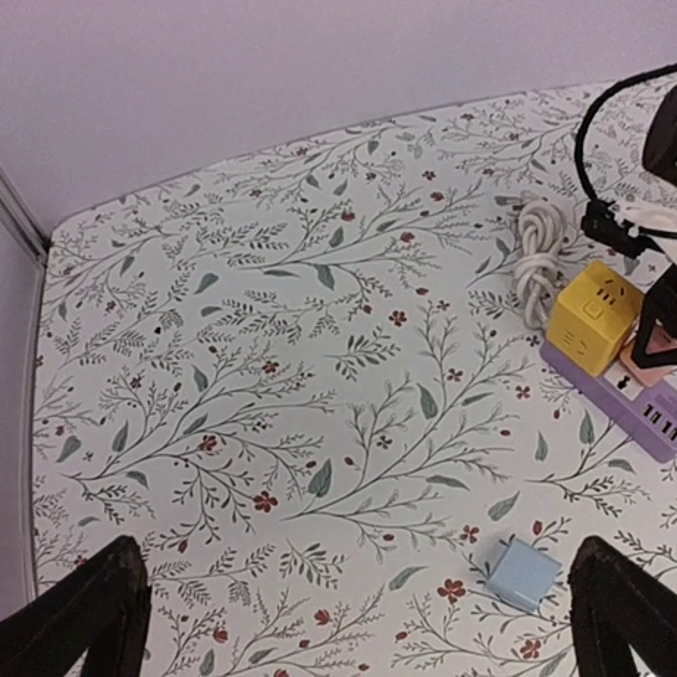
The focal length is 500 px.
side shift to align with the cube seen at (594, 313) (inches) = right 7.0
the plug seen at (643, 370) L/R of the fingertips = right
Euclidean distance to the strip seen at (633, 406) from fingertips (inches) = 13.9
the cube seen at (594, 313) ahead of fingertips along the tool axis (inches) = 10.2
fingertip plane to the plug seen at (643, 370) (inches) = 9.8
